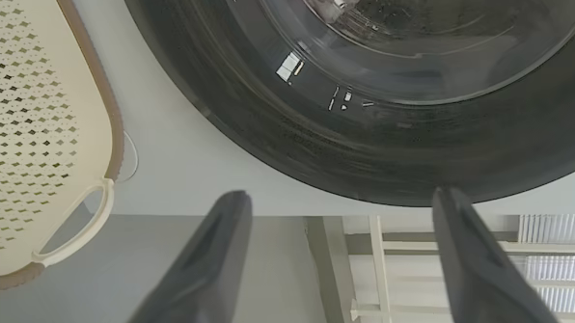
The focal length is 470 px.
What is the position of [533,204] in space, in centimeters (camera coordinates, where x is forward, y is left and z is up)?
(43.8, -24.0, -4.3)

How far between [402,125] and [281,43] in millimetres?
125

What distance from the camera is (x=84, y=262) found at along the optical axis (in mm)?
639

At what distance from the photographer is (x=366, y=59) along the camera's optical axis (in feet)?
1.390

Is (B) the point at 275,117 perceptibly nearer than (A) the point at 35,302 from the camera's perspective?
Yes

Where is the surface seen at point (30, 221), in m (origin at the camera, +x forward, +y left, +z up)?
(0.429, 0.219, -0.051)

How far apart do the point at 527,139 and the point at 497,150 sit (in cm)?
2.5

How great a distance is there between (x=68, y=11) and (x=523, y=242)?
1.387 metres

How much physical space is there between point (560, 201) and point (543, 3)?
196 mm

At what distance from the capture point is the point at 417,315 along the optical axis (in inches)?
67.42

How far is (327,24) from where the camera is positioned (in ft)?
1.435

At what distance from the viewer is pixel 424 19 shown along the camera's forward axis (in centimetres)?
41.9

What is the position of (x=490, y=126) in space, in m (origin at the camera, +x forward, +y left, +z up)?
(0.369, -0.167, 0.028)

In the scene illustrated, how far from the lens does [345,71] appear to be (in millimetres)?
414

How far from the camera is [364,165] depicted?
0.410 meters

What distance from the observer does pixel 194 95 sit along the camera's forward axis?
40.3cm

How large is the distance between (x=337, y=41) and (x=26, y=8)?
0.907 ft

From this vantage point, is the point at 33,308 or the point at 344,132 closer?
the point at 344,132

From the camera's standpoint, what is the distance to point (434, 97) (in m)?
0.383

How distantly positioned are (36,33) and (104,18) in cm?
6.4
